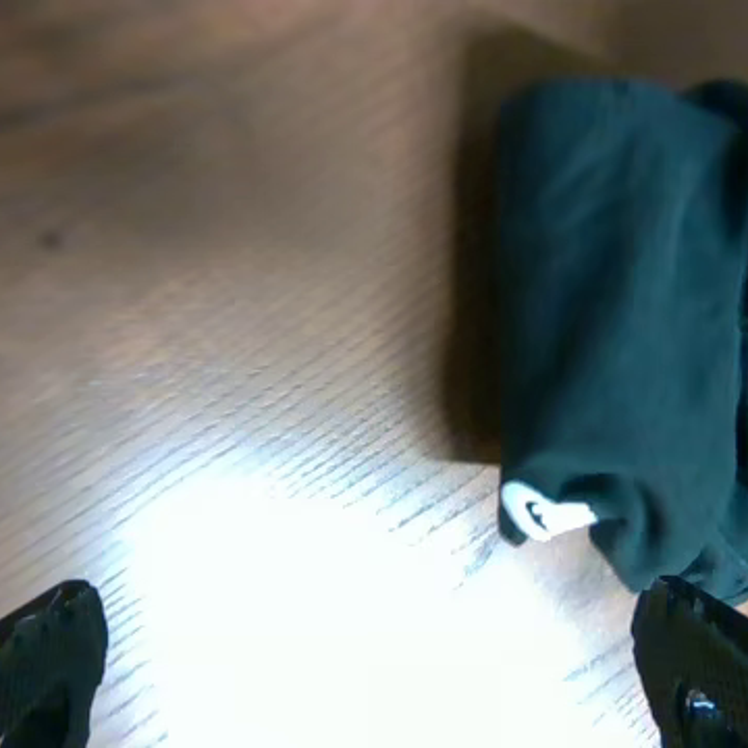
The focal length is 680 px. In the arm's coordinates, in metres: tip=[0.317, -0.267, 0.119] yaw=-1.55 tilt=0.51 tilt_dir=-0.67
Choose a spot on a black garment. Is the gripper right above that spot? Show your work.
Black garment: pixel (655, 385)
Going straight down, the gripper lands at: (234, 456)
Error right in the image ≈ 0.111 m
Error up in the image ≈ 0.025 m
Image right, in the arm's axes = (cos(yaw), sin(yaw)) = (cos(-1.55), sin(-1.55)) = (0.021, -1.000)
Image up, in the arm's axes = (-sin(yaw), cos(yaw)) = (1.000, 0.021)
Move = error right * image right + error up * image up = 0.111 * (0.021, -1.000) + 0.025 * (1.000, 0.021) = (0.027, -0.110) m
Target = tip + move = (0.317, -0.267) + (0.027, -0.110) = (0.344, -0.377) m
Distance to move = sqrt(0.027^2 + (-0.110)^2) = 0.113 m
Lined up (within 0.02 m)? 0.113 >= 0.02, so no
